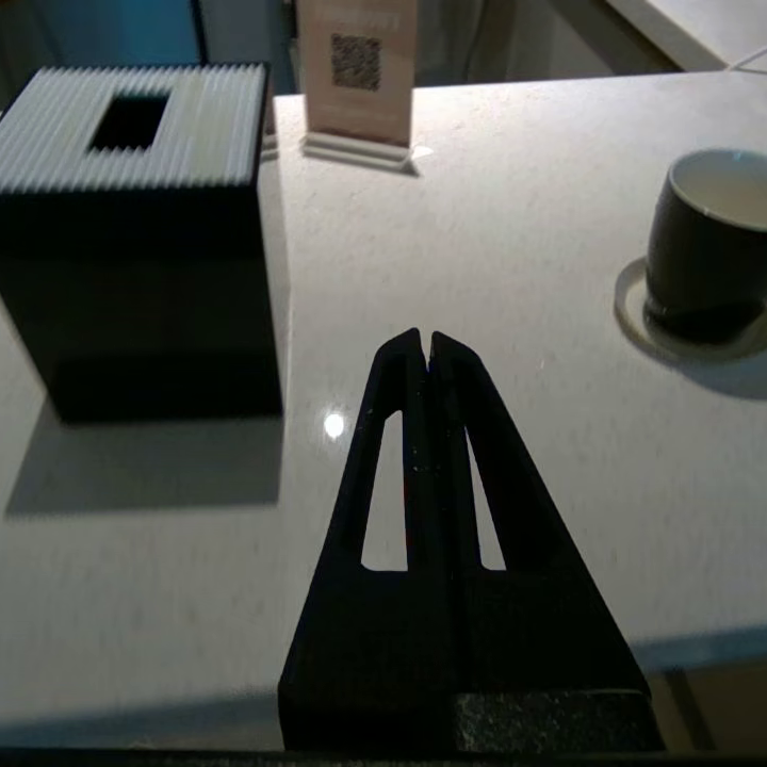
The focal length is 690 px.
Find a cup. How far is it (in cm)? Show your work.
Location: (733, 256)
Edges: (700, 341), (763, 153)
Apparent span = sqrt((763 - 700)^2 + (341 - 153)^2) = 198 px
True span ≈ 12.0 cm
Depth = focal length * true span / apparent span = 690 * 12.0 / 198 = 41.8 cm
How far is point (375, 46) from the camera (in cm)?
55.8
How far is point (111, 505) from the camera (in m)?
0.352
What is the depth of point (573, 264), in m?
0.509
